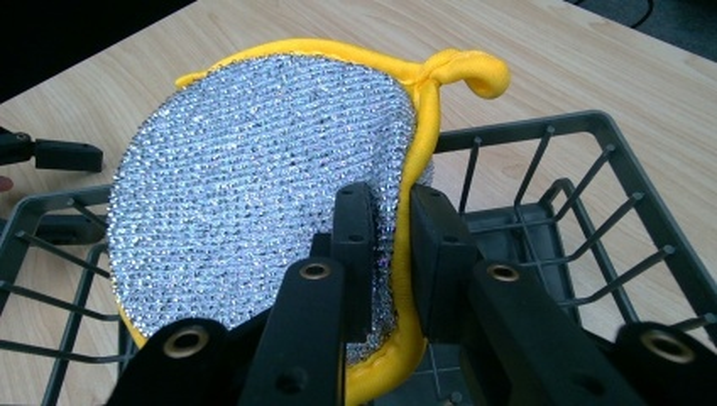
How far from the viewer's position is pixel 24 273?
9.90 inches

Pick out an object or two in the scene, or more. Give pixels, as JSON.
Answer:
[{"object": "rack", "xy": [592, 210]}]

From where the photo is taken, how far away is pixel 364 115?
0.10m

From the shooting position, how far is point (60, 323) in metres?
0.23

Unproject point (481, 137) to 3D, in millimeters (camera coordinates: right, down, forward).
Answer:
(49, -26, 145)

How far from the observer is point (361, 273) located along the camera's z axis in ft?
0.23

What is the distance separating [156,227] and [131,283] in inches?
0.67

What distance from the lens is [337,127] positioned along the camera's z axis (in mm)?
102

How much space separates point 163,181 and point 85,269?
10.3cm

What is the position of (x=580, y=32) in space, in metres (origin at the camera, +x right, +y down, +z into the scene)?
(0.187, -0.142, 0.306)

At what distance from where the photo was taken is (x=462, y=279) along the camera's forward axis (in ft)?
0.24

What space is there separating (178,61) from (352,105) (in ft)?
1.03

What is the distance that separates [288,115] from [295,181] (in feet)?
0.07

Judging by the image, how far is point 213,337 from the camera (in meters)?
0.06

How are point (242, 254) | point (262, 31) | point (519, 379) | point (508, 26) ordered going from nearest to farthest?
point (519, 379) → point (242, 254) → point (508, 26) → point (262, 31)

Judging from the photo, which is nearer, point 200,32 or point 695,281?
point 695,281

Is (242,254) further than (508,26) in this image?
No

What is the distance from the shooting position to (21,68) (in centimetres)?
47.4
